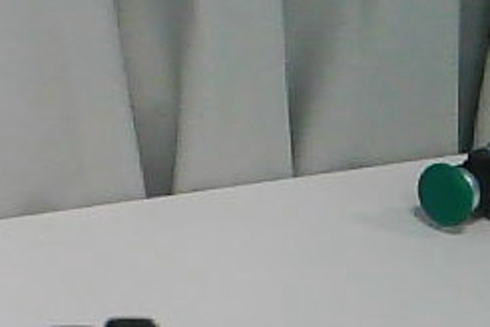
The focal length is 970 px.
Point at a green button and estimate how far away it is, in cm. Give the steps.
Position in the image: (449, 188)
Endpoints: (449, 164), (449, 226)
Span in the image = 226 - 164 = 62 px
Physical span ≈ 3.7 cm
Depth = focal length · physical span / span in the image = 970 · 3.7 / 62 = 57.9 cm
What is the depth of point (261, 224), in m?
0.62
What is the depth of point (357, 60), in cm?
64.4
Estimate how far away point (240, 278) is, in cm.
56.4
